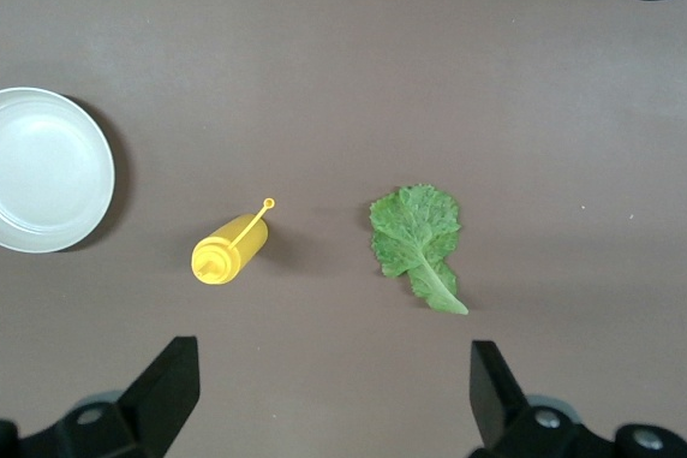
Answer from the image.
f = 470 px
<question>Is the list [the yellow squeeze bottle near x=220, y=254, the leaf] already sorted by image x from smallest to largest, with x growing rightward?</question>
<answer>Yes</answer>
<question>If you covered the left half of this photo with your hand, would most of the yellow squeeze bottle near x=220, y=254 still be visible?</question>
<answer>No</answer>
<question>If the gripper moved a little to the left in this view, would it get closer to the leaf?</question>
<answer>No</answer>
